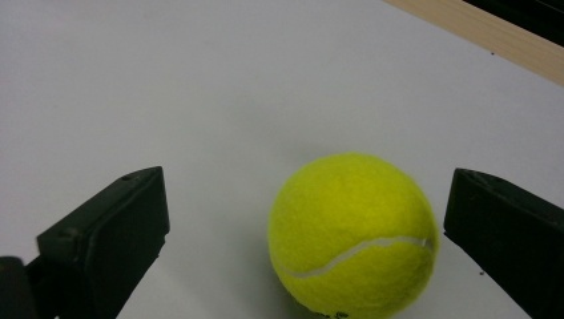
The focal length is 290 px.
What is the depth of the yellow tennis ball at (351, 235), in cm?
9.7
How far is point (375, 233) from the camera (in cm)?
9.0
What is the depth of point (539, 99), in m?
0.206
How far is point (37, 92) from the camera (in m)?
0.181
